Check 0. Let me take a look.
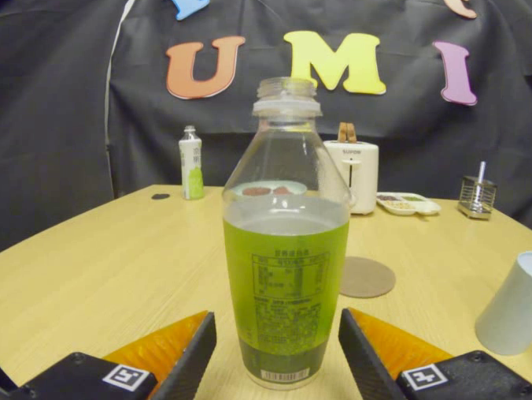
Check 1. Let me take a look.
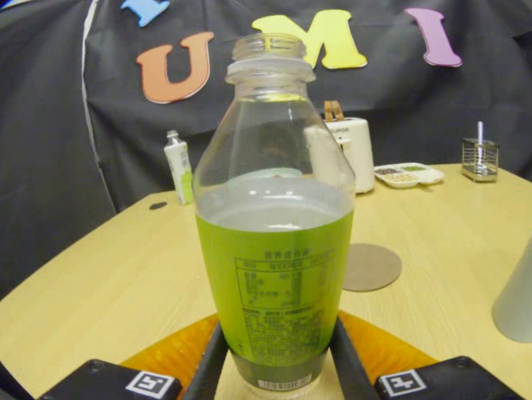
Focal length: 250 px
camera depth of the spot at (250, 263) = 8.4 centimetres
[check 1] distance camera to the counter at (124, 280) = 29.9 centimetres
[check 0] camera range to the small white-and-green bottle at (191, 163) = 62.9 centimetres
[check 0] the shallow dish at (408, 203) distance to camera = 55.3 centimetres
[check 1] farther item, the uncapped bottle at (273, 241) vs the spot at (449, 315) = the spot at (449, 315)
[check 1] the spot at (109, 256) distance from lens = 38.3 centimetres
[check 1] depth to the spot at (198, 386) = 6.8 centimetres
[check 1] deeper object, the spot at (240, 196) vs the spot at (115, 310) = the spot at (115, 310)
